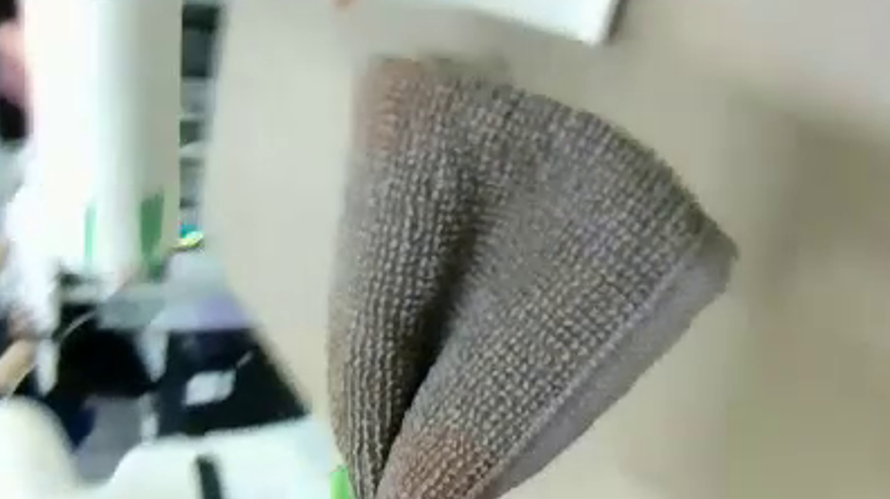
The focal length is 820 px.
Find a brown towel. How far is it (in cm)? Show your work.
Position in the image: (529, 257)
Edge pixels: (349, 193), (584, 428)
Size in pixels = √((584 - 349)² + (428 - 193)²) = 332 px
Real size ≈ 4.7 cm
Depth = focal length · real size / size in pixels = 820 · 4.7 / 332 = 11.6 cm
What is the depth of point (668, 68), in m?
0.313
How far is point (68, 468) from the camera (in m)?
0.677
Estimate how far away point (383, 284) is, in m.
0.116
